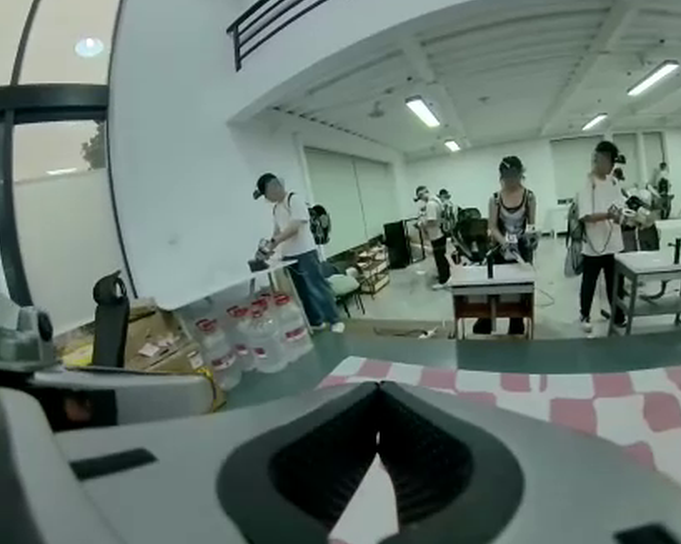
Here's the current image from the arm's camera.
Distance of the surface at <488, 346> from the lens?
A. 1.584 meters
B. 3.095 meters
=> A
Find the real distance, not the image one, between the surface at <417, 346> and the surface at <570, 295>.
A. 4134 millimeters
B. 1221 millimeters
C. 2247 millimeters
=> C
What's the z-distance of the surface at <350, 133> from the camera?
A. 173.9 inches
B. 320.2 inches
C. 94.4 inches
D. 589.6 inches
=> A
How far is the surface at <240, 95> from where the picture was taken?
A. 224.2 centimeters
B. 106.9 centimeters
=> A
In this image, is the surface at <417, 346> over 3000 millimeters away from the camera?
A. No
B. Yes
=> A
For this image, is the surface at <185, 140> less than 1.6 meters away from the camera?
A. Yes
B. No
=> B
